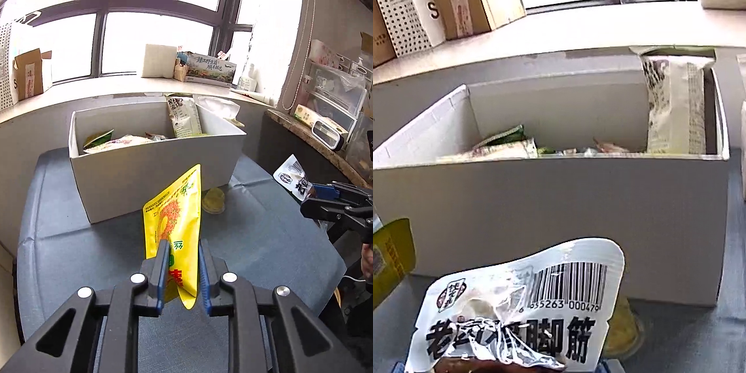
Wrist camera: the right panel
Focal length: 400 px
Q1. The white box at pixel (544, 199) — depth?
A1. ~27.1cm

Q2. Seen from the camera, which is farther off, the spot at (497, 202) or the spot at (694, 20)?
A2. the spot at (694, 20)

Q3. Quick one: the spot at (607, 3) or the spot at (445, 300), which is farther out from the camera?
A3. the spot at (607, 3)

